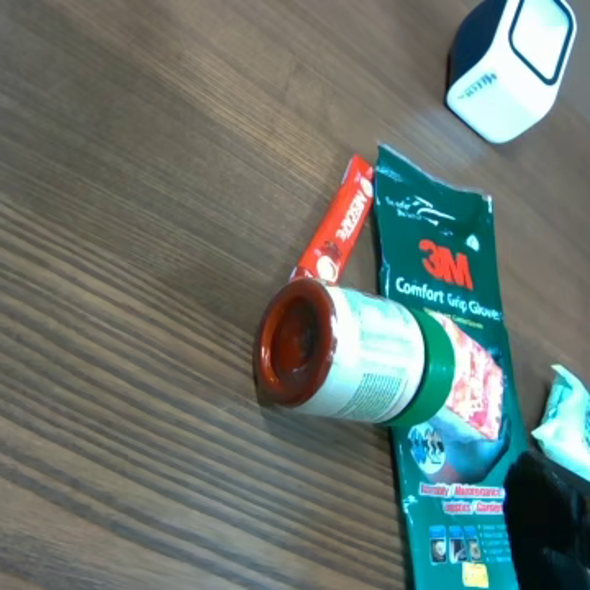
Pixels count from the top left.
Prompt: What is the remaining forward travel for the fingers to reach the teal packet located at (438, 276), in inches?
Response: Looks like 10.7 in.

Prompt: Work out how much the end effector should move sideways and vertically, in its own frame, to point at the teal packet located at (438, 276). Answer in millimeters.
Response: It's 143 mm right and 79 mm down in the gripper's frame.

